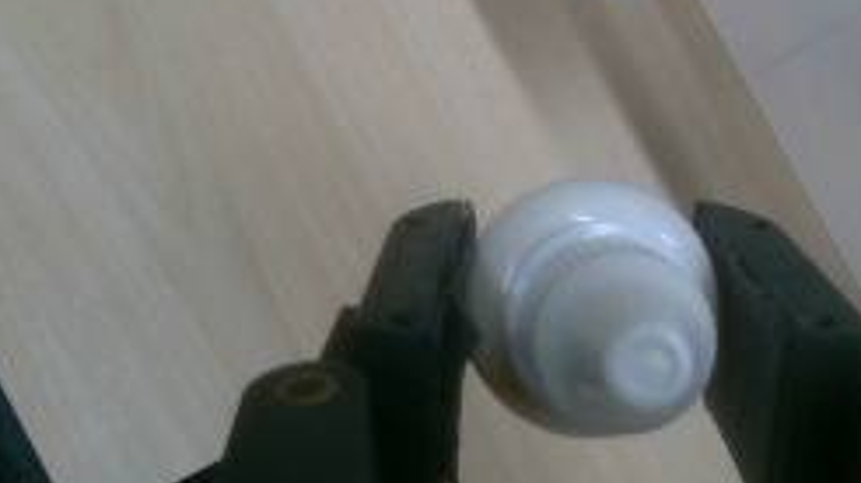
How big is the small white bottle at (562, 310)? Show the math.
Physical size: about 2.7 cm
Edges: (475, 316), (712, 300)
Size in the image = sqrt((712 - 475)^2 + (316 - 300)^2) = 238 px
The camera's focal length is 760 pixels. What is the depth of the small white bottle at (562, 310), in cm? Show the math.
Depth = focal length * physical size / size in the image = 760 * 2.7 / 238 = 8.6 cm
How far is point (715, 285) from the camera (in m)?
0.092
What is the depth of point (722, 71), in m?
0.217
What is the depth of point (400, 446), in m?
0.074
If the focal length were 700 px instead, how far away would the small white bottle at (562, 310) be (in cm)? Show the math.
Depth = focal length * physical size / size in the image = 700 * 2.7 / 238 = 7.9 cm
